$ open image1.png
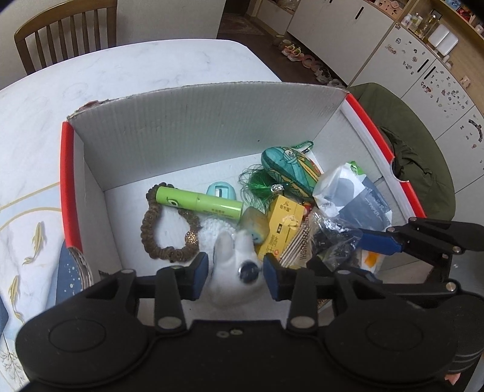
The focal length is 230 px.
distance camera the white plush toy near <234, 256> 15.3 centimetres
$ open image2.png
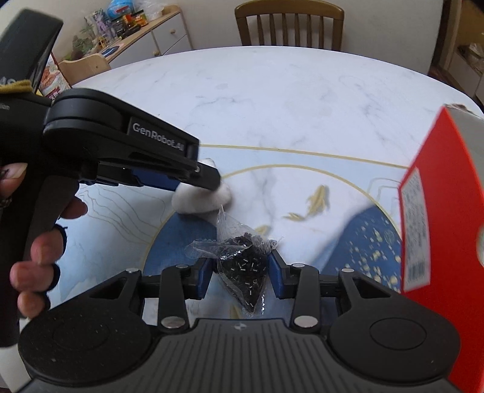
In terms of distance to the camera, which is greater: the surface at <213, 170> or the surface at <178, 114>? the surface at <178, 114>
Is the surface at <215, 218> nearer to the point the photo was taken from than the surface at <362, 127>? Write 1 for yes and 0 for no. 1
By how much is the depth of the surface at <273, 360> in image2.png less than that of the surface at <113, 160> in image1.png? 13.2 centimetres
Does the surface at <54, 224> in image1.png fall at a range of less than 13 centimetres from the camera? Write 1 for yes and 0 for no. 0
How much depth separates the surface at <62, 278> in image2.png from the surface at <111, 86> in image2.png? 22.7 centimetres
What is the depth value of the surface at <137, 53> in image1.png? 31.1 centimetres
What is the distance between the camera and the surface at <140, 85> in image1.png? 27.9 centimetres
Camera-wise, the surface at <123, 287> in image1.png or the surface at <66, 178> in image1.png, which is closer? the surface at <123, 287> in image1.png
